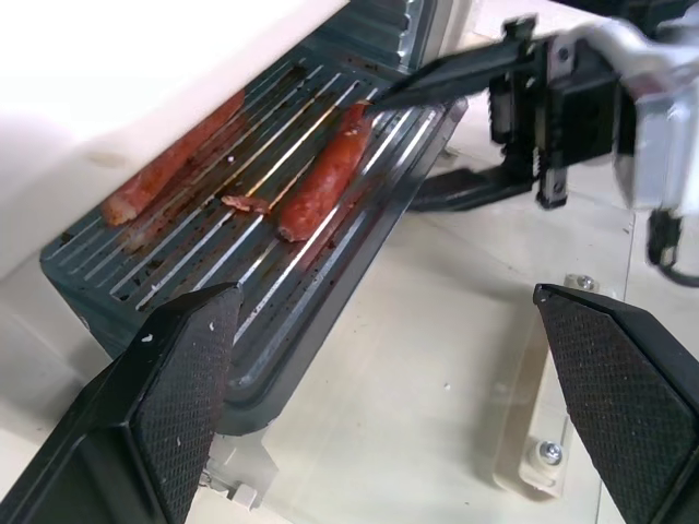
I need to know if pixel (451,253) is closer than 23 cm to the camera. Yes or no? No
I'd like the distance from the camera to pixel (525,55). 17.7 cm
Need the camera-distance difference: pixel (285,501) minus pixel (665,468). 13.9 cm
Looking at this photo, what's the depth of pixel (640,170)? 14.3 cm
Pixel (323,224) is how far from the camera? 21.1 cm
If you measured straight from pixel (665,468) to pixel (344,151) with a ruler, what would you get? 19.1 cm
Find the real distance, not the image one, between pixel (323,224) and pixel (451,253). 11.7 cm
